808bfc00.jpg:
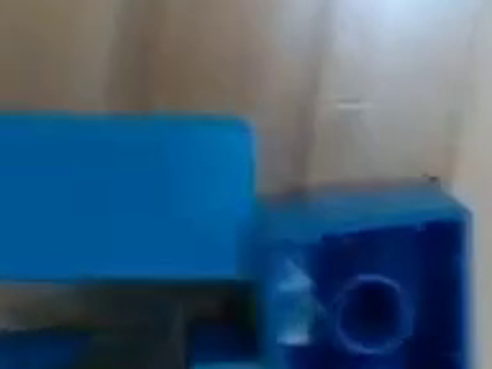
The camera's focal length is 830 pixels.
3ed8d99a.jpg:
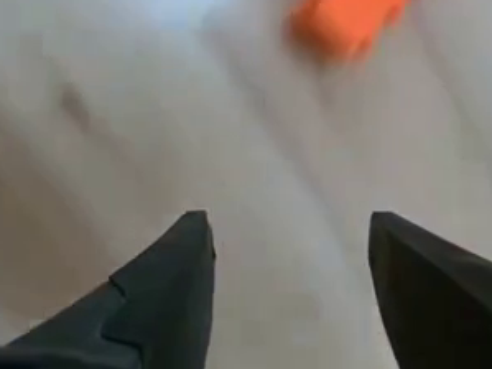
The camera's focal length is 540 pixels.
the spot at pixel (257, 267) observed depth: 21.3 centimeters
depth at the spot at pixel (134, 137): 19.4 centimeters
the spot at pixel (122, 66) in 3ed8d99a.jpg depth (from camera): 18.9 centimeters
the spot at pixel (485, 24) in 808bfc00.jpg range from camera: 14.0 centimeters
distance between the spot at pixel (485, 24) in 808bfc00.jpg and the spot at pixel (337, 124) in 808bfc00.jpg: 3.1 centimeters
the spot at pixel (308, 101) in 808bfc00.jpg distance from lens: 14.1 centimeters
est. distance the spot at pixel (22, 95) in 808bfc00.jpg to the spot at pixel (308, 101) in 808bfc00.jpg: 4.7 centimeters
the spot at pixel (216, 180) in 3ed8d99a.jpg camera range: 20.3 centimeters
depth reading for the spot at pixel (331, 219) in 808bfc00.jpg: 12.5 centimeters
